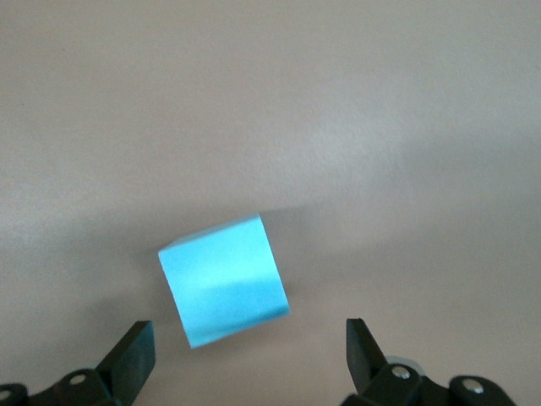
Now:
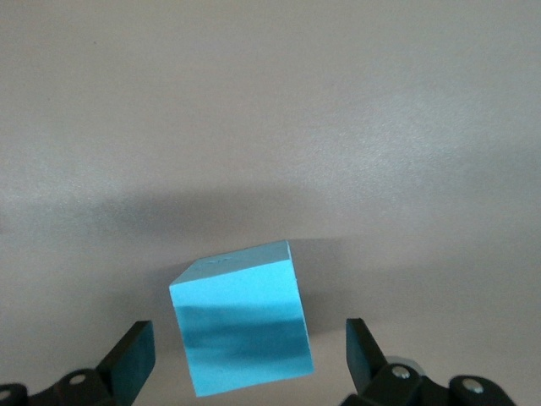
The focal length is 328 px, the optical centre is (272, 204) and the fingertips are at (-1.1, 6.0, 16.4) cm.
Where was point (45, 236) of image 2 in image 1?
[30, 232]
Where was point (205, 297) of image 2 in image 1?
[191, 259]
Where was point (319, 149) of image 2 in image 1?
[277, 130]
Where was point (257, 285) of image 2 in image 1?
[235, 245]
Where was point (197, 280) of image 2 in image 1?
[182, 245]
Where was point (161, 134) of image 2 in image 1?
[134, 128]
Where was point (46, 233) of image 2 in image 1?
[32, 230]
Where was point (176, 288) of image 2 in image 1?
[164, 253]
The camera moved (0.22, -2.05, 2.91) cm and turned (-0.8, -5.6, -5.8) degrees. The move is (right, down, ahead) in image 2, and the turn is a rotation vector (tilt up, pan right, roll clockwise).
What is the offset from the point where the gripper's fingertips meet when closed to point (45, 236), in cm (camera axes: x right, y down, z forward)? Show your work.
Match in image 1: (30, 232)
Lens distortion: small
With the camera's turn undone = (30, 232) rotated by (0.8, 5.6, 5.8) degrees = (75, 204)
Shift in y = 204 - 236 = -32 px
Pixels from centre = 204 - 204 = 0 px
Depth = (focal length * move down - pixels from centre * move ahead) / shift = (328 * (-2.05) - 0 * 2.91) / (-32) = (-672.4 - 0) / (-32) = -672.4 / (-32) = 21.0 cm
Right of the camera ~ -14.7 cm
Down from the camera ~ 2.1 cm
Offset = (right, down, depth) - fingertips = (-14.7, 2.1, 21.0) - (-1.1, 6.0, 16.4) = (-13.6, -3.9, 4.6) cm
Between the fingers? no
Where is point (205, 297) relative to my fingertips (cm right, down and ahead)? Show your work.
Match in image 1: (191, 259)
Lens distortion: small
With the camera's turn undone = (191, 259) rotated by (0.8, 5.6, 5.8) degrees = (220, 247)
Shift in y = 247 - 297 = -50 px
Pixels from centre = 247 - 204 = 43 px
Depth = (focal length * move down - pixels from centre * move ahead) / shift = (328 * (-2.05) - 43 * 2.91) / (-50) = (-672.4 - 125.13) / (-50) = -797.53 / (-50) = 16.0 cm
Right of the camera = (x - centre x) * depth / focal length = (205 - 272) * 16.0 / 328 = -3.3 cm
Down from the camera = (y - centre y) * depth / focal length = (297 - 204) * 16.0 / 328 = 4.5 cm
Offset = (right, down, depth) - fingertips = (-3.3, 4.5, 16.0) - (-1.1, 6.0, 16.4) = (-2.2, -1.5, -0.4) cm
Between the fingers? maybe
